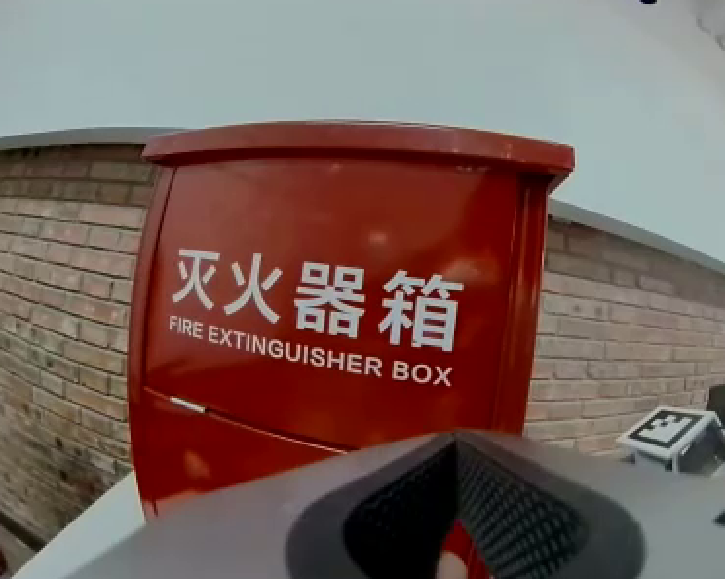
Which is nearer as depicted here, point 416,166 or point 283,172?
point 416,166

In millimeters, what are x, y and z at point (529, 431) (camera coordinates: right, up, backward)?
(421, -391, -650)

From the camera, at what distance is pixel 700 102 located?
1.631ft

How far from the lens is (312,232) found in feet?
0.645

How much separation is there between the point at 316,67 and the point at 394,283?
1.917 feet

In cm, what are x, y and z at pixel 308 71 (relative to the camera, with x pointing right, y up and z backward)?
(-13.2, 43.5, -53.4)

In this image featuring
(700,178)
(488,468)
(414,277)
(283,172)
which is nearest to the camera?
(488,468)

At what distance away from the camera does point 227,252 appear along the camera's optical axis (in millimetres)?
219

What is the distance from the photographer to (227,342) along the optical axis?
0.215m

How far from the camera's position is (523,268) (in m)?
0.157

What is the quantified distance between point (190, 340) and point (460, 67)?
686 millimetres

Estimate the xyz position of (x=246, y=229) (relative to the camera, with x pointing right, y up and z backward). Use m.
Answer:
(-0.084, 0.042, -0.214)

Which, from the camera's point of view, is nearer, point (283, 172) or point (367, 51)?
point (283, 172)

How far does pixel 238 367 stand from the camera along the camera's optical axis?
0.211 m

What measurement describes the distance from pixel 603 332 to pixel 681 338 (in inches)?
16.68

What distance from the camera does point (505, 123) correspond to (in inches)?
20.58

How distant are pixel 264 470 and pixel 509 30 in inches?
36.81

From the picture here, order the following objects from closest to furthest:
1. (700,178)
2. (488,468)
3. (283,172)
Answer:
(488,468)
(283,172)
(700,178)

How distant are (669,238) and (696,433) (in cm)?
75.9

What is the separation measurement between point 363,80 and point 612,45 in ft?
2.585

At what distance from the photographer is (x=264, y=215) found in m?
0.210

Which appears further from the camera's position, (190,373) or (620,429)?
(620,429)

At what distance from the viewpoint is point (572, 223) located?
0.659 m
